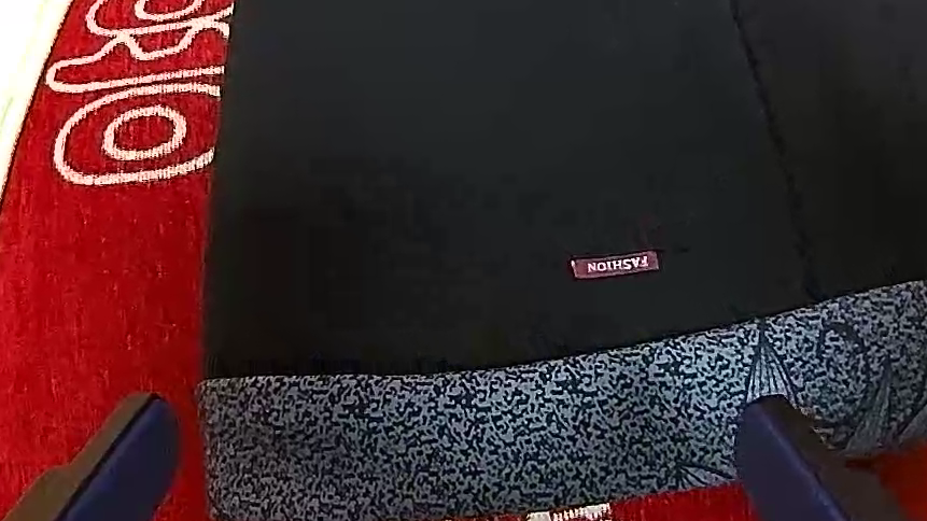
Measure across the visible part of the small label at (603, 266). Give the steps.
True span ≈ 2.3 cm
Endpoints: (570, 270), (659, 261)
Span in pixels = √((659 − 570)² + (270 − 261)²) = 89 px
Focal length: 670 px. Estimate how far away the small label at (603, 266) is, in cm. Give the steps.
Depth = focal length × true span ÷ span in pixels = 670 × 2.3 ÷ 89 = 17.3 cm
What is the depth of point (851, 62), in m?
0.18
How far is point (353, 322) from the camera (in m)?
0.16
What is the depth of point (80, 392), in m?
0.20
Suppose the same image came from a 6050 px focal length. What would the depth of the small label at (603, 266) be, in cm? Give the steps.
Depth = focal length × true span ÷ span in pixels = 6050 × 2.3 ÷ 89 = 156.3 cm
